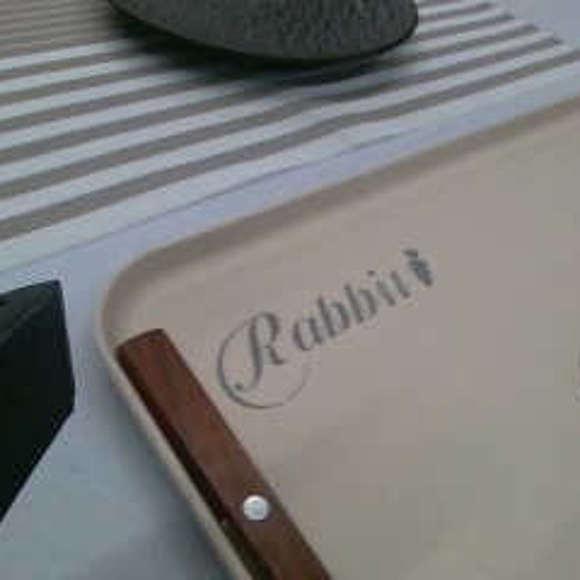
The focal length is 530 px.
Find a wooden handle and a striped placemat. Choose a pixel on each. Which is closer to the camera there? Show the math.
Wooden handle: pixel (279, 557), depth ~ 12.0 cm
Striped placemat: pixel (61, 126), depth ~ 24.4 cm
Comparison: 12.0 < 24.4
Answer: wooden handle
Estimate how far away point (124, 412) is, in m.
0.154
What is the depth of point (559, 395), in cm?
17.9
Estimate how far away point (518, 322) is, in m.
0.198
